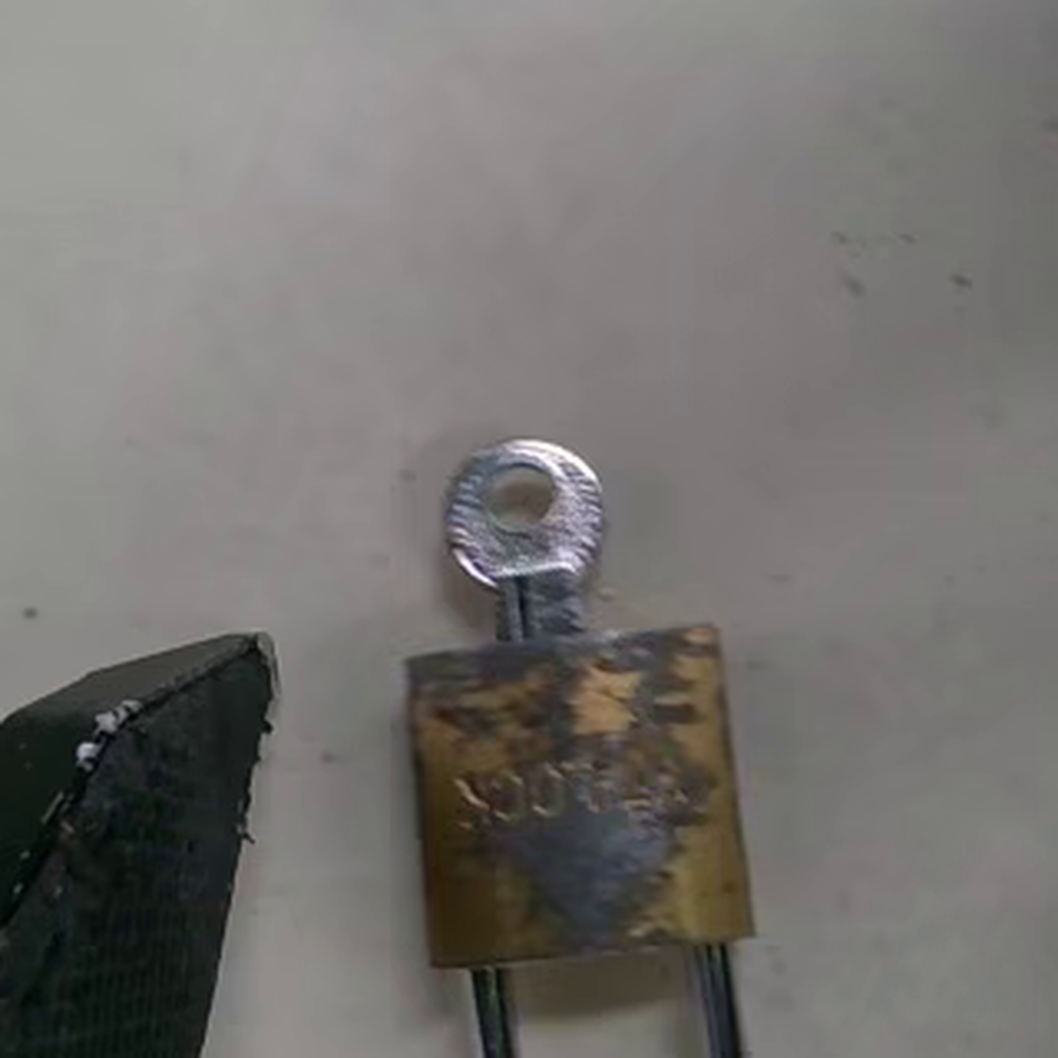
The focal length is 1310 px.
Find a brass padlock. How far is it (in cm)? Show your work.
Position in the image: (576, 755)
Opposite edges: (423, 845), (739, 813)
Span in pixels = √((739 - 423)² + (845 - 813)²) = 318 px
Real span ≈ 2.3 cm
Distance from the camera = focal length × real span / span in pixels = 1310 × 2.3 / 318 = 9.5 cm
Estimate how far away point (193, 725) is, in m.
0.092
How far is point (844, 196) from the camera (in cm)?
11.0
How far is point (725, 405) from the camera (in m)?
0.107
